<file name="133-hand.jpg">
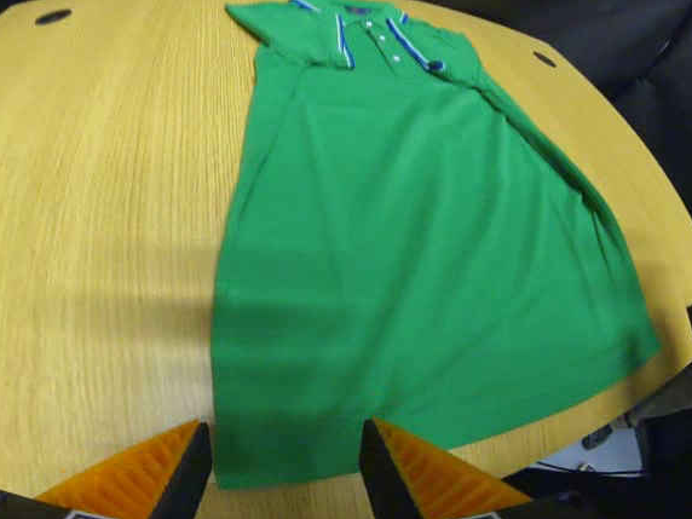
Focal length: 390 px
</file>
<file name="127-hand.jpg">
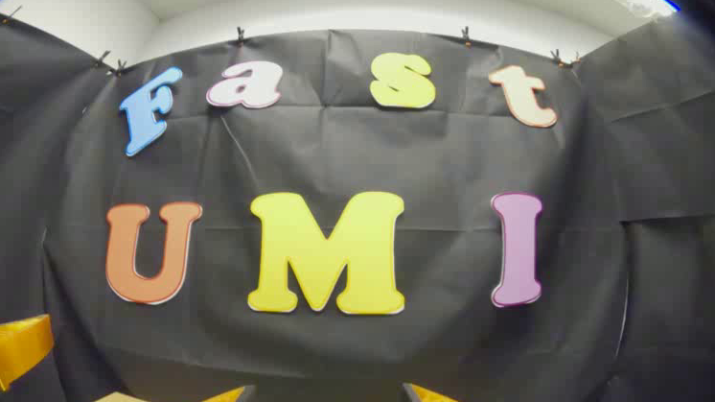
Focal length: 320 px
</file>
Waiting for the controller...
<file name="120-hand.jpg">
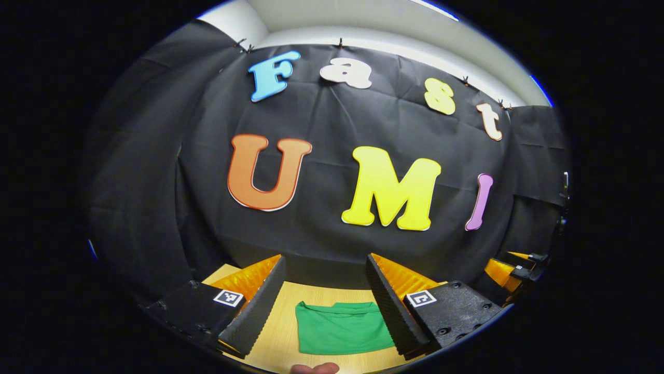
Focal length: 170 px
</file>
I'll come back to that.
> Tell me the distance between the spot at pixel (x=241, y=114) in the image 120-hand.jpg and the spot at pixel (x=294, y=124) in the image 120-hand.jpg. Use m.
0.241
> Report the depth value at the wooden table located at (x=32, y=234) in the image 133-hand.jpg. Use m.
0.178
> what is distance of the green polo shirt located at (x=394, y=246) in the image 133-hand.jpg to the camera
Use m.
0.238
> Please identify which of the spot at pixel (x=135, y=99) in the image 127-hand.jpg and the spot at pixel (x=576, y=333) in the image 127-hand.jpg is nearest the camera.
spot at pixel (x=576, y=333) in the image 127-hand.jpg
